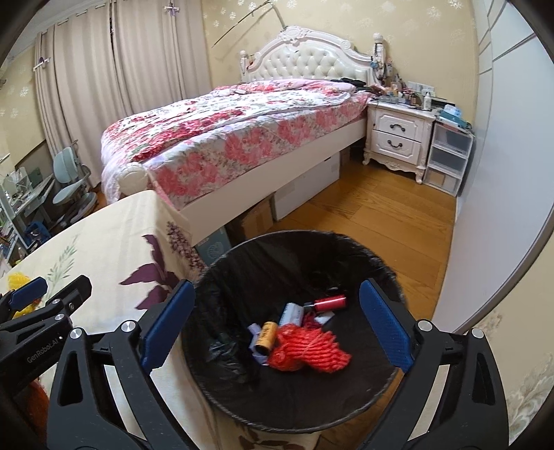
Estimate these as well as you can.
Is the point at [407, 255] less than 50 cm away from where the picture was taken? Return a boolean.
False
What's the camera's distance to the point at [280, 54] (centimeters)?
Its depth is about 187 cm.
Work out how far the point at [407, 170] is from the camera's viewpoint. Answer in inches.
56 in from the camera.
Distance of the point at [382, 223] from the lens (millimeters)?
About 1122 mm from the camera.
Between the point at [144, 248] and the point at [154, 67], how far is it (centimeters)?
About 303 cm.
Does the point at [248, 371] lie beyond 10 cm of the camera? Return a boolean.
True
